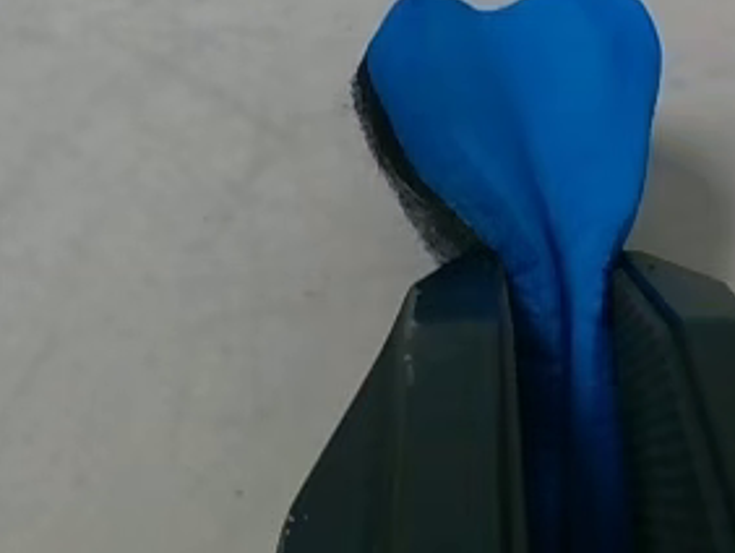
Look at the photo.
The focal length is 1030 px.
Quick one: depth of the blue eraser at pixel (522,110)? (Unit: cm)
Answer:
10.6 centimeters
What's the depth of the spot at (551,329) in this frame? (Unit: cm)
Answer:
9.3 centimeters
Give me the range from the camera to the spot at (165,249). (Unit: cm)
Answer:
12.6 centimeters
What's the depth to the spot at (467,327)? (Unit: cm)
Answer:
7.7 centimeters
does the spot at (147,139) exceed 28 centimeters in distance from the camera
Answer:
no
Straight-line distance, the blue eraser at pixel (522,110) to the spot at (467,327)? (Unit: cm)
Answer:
3.7 centimeters
